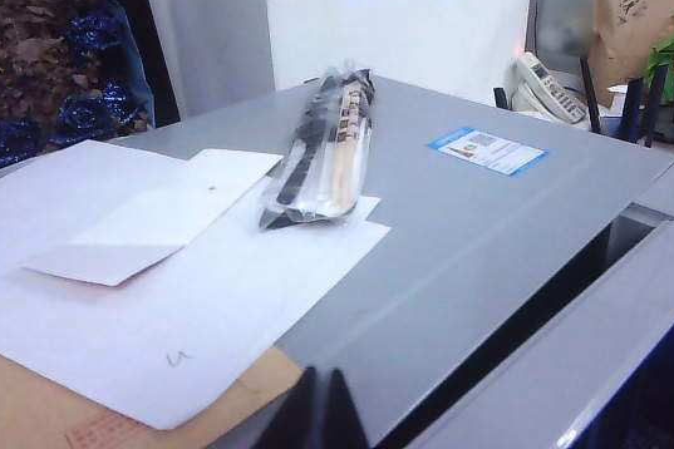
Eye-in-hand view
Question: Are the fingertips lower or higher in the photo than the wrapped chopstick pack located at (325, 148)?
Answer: lower

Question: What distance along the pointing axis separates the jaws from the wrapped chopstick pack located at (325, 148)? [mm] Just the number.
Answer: 227

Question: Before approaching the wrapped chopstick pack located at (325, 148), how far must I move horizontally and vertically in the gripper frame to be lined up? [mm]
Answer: 24 to the left and 82 down

